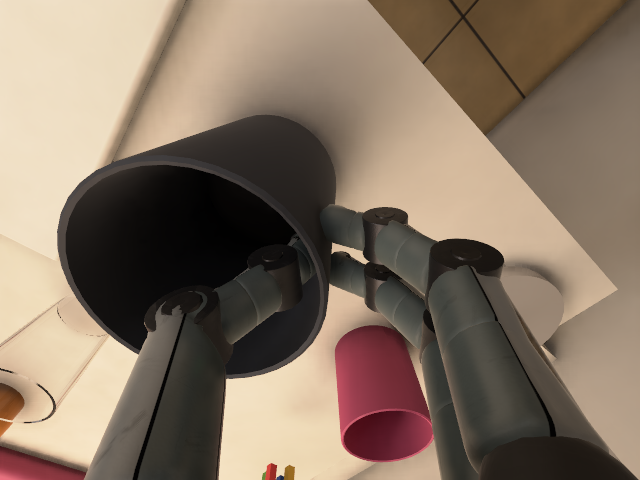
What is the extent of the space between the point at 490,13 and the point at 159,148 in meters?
1.010

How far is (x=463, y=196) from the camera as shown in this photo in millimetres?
241

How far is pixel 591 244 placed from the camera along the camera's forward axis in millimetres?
478

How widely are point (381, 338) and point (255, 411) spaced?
20.7 cm

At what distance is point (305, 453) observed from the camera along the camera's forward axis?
0.423 m

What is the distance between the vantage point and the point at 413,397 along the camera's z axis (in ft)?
0.792

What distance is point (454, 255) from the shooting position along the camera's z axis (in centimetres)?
7.5

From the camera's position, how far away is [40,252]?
243mm

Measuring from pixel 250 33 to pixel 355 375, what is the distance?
27.8 cm

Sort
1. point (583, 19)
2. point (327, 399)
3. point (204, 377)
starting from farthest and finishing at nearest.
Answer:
point (583, 19) > point (327, 399) > point (204, 377)

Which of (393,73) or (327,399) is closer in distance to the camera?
(393,73)

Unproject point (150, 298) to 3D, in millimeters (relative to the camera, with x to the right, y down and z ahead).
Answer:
(-84, 29, 144)

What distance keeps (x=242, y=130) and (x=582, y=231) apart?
0.614 meters

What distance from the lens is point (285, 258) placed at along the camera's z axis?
0.103m

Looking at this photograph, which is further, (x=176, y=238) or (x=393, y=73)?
(x=393, y=73)

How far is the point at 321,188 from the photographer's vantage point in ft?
0.462

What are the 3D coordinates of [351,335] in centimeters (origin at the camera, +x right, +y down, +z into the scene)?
(3.3, 10.0, 30.4)

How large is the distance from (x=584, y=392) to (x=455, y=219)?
34.1 centimetres

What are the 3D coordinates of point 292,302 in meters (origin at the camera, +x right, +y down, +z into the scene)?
(-0.010, 0.023, 0.106)

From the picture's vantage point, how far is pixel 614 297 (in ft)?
1.354

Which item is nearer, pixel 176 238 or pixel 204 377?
pixel 204 377

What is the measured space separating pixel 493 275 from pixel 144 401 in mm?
79

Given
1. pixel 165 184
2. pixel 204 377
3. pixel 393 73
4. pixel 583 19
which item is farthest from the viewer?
pixel 583 19
